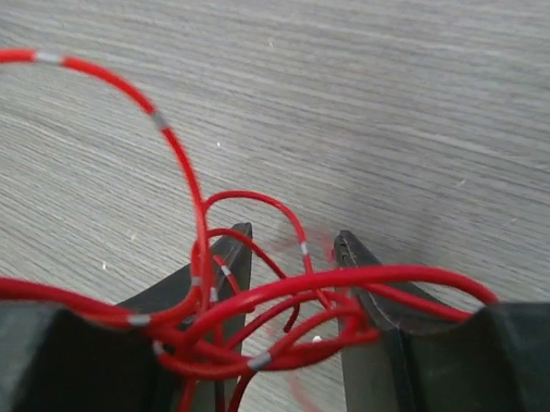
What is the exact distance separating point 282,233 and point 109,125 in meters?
0.11

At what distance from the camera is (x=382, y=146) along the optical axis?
0.543 feet

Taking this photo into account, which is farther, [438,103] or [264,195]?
[264,195]

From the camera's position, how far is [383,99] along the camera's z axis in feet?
0.55

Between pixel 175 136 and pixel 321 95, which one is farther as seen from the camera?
pixel 175 136

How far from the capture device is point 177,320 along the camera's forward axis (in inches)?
2.88

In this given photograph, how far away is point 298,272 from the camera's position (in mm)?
175

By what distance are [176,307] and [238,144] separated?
0.398ft

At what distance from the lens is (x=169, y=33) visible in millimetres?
214

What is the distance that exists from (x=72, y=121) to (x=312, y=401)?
18.7 centimetres

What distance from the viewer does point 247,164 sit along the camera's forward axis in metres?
0.19

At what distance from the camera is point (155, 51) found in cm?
21.6

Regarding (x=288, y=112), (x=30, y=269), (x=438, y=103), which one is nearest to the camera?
(x=438, y=103)

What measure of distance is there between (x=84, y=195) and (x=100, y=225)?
2.0 centimetres

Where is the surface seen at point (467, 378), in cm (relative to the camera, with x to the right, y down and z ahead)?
(2.0, 1.8, 4.3)

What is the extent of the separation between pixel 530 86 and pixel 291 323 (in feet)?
0.41

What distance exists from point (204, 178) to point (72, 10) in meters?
0.14

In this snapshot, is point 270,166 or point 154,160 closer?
point 270,166

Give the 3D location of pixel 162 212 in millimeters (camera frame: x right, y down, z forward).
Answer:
(-53, 3, 205)

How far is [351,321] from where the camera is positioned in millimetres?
102

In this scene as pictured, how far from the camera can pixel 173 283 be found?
0.10 m

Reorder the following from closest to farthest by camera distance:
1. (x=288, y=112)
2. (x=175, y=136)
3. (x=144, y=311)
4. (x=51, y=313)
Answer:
(x=51, y=313) → (x=144, y=311) → (x=288, y=112) → (x=175, y=136)

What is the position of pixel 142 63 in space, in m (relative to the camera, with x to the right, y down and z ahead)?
(-0.068, -0.073, 0.218)
